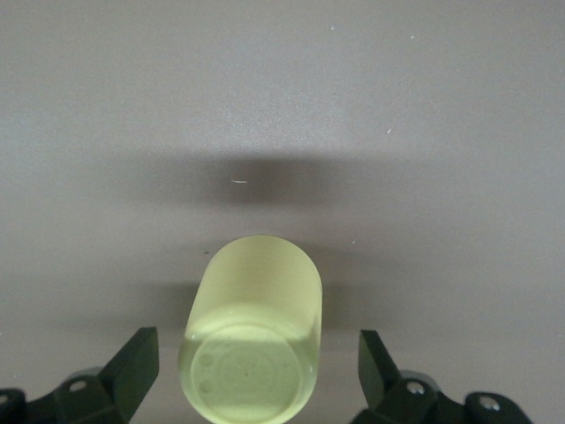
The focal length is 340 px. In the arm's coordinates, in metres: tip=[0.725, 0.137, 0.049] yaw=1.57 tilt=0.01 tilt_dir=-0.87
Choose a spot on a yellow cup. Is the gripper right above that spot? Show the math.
Yellow cup: at (253, 345)
Spot straight below the gripper: (262, 337)
Error right in the image ≈ -0.001 m
Error up in the image ≈ 0.014 m, after correcting for the viewing angle (in raw pixels, the point is below the landing spot)
Image right, in the arm's axes = (cos(yaw), sin(yaw)) = (cos(1.57), sin(1.57)) = (0.001, 1.000)
Image up, in the arm's axes = (-sin(yaw), cos(yaw)) = (-1.000, 0.001)
Move = error right * image right + error up * image up = -0.001 * (0.001, 1.000) + 0.014 * (-1.000, 0.001) = (-0.014, -0.001) m
New position = tip + move = (0.725, 0.137) + (-0.014, -0.001) = (0.711, 0.136) m
Length of the move = sqrt((-0.014)^2 + (-0.001)^2) = 0.014 m
Lined up (within 0.02 m)? 0.014 < 0.02, so yes
